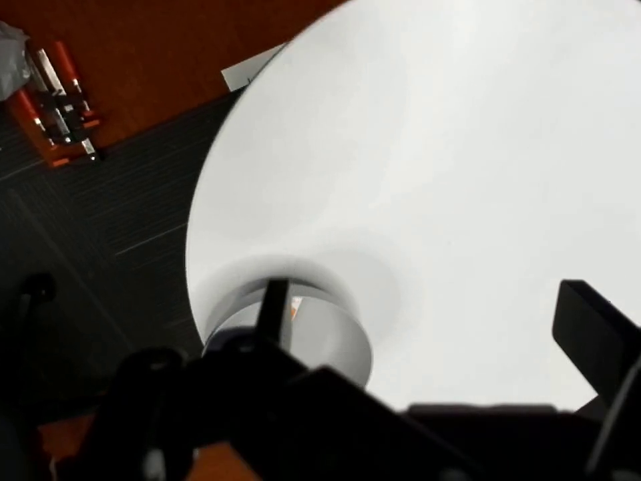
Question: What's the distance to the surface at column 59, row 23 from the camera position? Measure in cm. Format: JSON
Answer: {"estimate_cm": 102.0}

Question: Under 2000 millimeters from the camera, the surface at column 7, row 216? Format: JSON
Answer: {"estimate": true}

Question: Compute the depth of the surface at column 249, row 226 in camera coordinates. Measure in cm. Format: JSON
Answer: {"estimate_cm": 47.6}

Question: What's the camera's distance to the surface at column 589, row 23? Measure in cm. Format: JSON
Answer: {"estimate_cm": 45.2}

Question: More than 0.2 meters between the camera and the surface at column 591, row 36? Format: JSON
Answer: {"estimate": true}

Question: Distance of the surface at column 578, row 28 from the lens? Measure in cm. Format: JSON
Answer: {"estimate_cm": 45.2}

